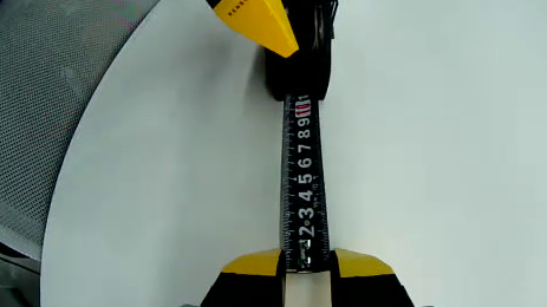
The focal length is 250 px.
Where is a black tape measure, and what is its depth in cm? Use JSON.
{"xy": [305, 237], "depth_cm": 11.1}
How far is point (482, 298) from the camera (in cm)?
9.2
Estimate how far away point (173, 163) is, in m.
0.160
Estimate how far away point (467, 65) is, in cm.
18.4
